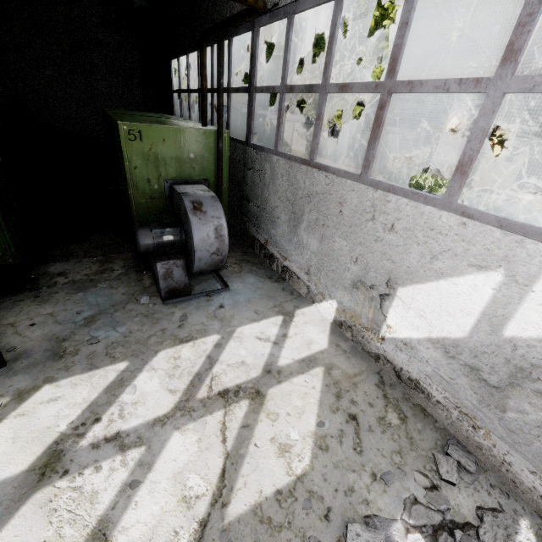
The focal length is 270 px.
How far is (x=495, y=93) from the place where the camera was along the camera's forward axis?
262 centimetres

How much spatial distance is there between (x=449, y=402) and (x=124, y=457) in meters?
3.95

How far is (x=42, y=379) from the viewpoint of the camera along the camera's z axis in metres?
3.61

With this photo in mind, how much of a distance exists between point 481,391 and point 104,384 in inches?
186

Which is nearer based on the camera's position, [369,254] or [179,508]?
[179,508]

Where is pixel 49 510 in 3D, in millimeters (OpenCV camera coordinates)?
(-2043, 2207, 2500)

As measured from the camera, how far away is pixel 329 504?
2.76 meters

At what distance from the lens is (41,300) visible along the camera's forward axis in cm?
496

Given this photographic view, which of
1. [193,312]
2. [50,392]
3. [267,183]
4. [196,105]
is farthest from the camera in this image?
[196,105]

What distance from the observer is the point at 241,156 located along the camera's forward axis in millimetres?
7336

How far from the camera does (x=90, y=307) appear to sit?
4922 mm

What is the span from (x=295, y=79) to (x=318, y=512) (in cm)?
2367

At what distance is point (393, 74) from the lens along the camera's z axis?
3.45 meters

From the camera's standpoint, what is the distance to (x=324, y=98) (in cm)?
452

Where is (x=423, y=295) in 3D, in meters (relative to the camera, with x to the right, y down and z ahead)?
(2.01, 0.32, 3.56)

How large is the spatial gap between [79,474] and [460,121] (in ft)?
97.7

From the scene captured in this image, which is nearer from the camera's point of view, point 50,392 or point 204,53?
point 50,392

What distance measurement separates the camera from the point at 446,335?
340cm

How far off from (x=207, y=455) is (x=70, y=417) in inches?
67.6

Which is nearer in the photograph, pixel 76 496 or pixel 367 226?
pixel 76 496

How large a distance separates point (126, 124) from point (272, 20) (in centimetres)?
352

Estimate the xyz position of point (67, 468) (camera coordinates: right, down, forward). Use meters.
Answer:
(-2.10, 2.04, 2.79)

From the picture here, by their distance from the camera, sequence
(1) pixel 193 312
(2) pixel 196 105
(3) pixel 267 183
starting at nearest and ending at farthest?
(1) pixel 193 312, (3) pixel 267 183, (2) pixel 196 105
